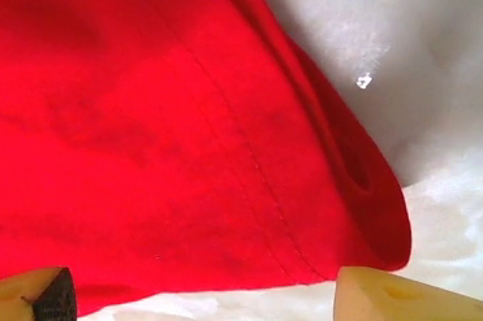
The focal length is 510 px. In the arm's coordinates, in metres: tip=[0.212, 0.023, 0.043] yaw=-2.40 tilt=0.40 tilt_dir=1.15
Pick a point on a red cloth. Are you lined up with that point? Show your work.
Red cloth: pixel (42, 70)
Spot straight below the gripper: (249, 186)
Error right in the picture ≈ -0.050 m
Error up in the picture ≈ 0.020 m
Picture right, in the arm's axes = (cos(yaw), sin(yaw)) = (cos(-2.40), sin(-2.40)) = (-0.737, -0.675)
Picture up, in the arm's axes = (-sin(yaw), cos(yaw)) = (0.675, -0.737)
Move = error right * picture right + error up * picture up = -0.050 * (-0.737, -0.675) + 0.020 * (0.675, -0.737) = (0.050, 0.019) m
Target = tip + move = (0.212, 0.023) + (0.050, 0.019) = (0.262, 0.042) m
Length of the move = sqrt(0.050^2 + 0.019^2) = 0.053 m
Lined up (within 0.02 m)? 0.053 >= 0.02, so no
